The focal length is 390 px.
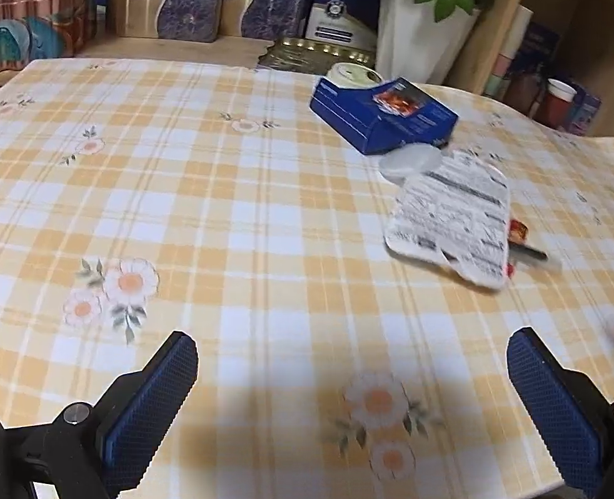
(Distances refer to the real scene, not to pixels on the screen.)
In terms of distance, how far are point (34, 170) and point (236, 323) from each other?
0.25 meters

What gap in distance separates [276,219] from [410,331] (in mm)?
135

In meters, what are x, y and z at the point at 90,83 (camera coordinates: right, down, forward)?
(-0.292, -0.209, 0.416)

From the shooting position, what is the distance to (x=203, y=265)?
0.26 m

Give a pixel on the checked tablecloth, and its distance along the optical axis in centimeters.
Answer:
(202, 207), 30.0 centimeters

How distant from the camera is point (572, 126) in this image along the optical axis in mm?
730

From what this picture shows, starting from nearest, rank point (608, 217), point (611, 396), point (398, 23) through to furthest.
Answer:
point (611, 396)
point (608, 217)
point (398, 23)

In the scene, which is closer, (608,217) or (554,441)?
(554,441)

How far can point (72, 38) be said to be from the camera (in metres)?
0.53

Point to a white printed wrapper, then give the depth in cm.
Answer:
(452, 219), 32.0 cm

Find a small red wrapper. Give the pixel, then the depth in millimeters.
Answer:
[518, 232], 342 millimeters

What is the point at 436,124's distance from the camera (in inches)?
17.16

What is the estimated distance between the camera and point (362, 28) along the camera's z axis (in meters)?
0.74

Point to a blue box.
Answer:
[383,113]

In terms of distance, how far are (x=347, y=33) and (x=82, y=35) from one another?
0.57 meters

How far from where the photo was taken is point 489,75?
59.8cm

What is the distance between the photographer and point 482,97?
1.936ft

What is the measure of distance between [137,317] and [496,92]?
704 mm

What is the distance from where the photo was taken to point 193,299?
0.24 metres

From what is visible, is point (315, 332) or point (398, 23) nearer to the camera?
point (315, 332)

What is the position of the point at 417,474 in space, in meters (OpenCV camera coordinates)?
(0.058, 0.128, 0.184)
